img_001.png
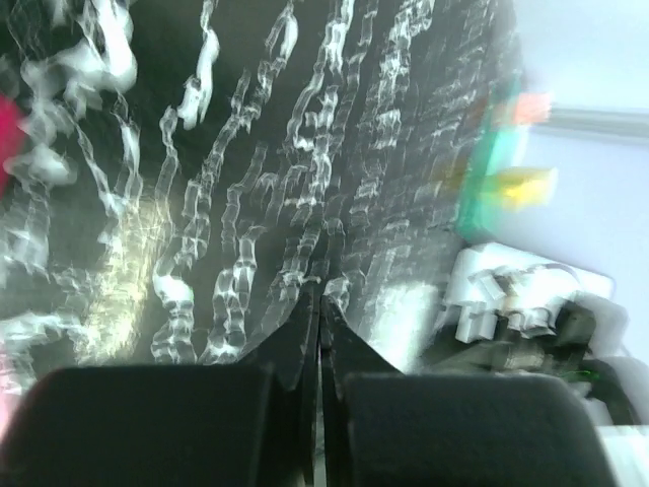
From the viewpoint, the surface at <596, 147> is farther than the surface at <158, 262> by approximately 67 centimeters.
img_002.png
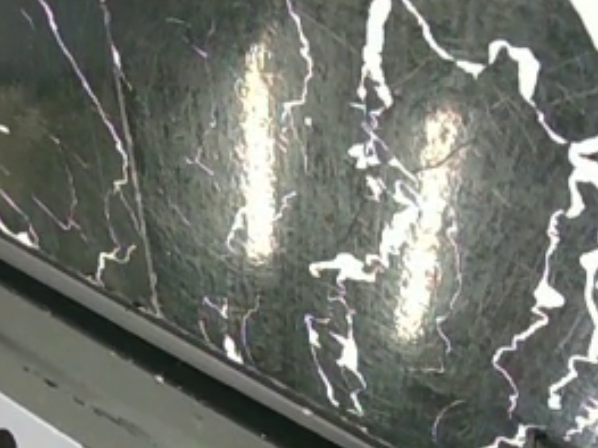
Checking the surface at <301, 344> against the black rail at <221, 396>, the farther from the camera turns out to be the black rail at <221, 396>.
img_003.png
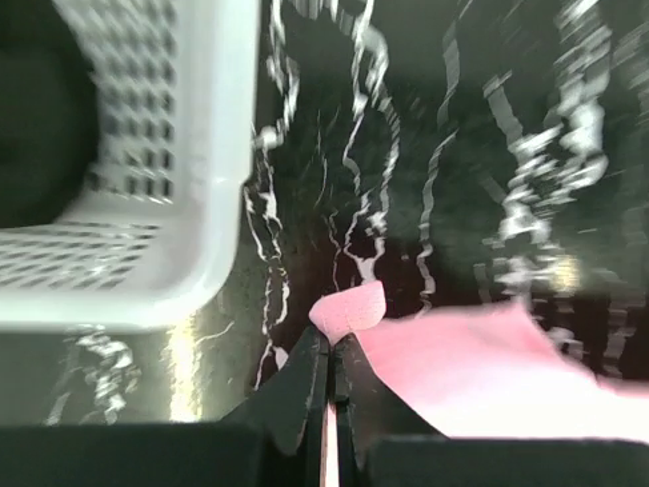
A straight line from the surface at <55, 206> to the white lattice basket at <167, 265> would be 8 centimeters long.
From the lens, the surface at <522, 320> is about 33 centimeters away.
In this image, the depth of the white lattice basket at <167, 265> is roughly 23 centimeters.
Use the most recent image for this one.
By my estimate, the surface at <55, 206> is 26 centimeters from the camera.
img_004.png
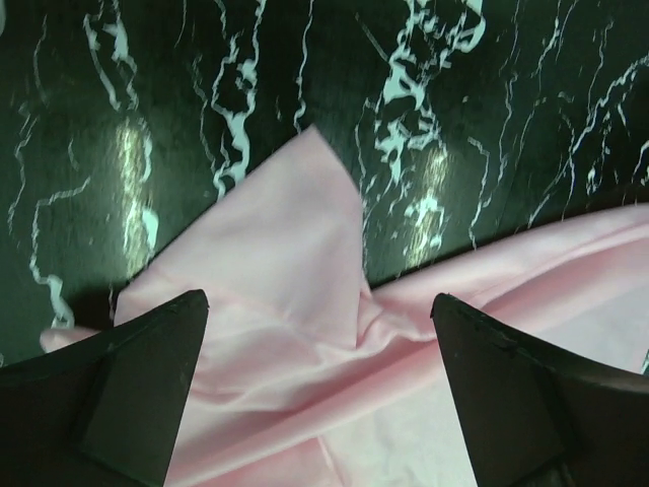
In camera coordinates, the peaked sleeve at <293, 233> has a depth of 25 centimeters.
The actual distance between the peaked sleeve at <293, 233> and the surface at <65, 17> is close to 16 centimeters.
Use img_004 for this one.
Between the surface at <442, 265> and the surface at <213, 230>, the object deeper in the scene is the surface at <442, 265>.
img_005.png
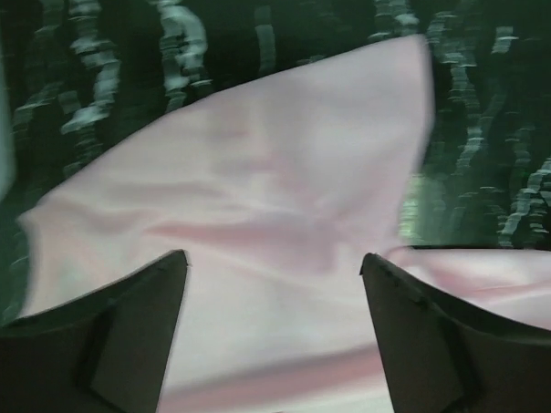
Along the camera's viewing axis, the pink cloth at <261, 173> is 24 centimeters out.
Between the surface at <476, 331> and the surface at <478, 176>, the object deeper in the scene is the surface at <478, 176>.
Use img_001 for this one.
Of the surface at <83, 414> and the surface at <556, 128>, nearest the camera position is the surface at <83, 414>.
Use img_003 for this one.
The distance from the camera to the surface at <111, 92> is 29 centimeters.
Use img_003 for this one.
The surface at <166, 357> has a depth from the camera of 32 centimeters.
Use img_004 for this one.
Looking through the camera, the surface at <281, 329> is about 28 centimeters away.
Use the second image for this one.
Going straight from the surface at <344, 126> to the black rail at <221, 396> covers 17 centimeters.
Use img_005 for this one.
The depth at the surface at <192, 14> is 21 centimeters.
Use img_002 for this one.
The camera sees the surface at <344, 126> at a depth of 21 centimeters.
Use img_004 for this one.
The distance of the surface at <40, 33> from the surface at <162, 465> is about 21 centimeters.
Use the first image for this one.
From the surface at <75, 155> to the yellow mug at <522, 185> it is 87 centimeters.
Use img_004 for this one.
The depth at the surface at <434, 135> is 26 centimeters.
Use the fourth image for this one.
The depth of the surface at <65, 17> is 19 centimeters.
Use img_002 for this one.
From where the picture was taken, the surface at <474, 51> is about 18 centimeters away.
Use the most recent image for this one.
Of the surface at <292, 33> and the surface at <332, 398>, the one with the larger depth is the surface at <332, 398>.
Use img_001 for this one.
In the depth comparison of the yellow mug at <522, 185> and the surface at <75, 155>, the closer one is the surface at <75, 155>.
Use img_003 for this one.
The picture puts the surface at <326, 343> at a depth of 13 centimeters.
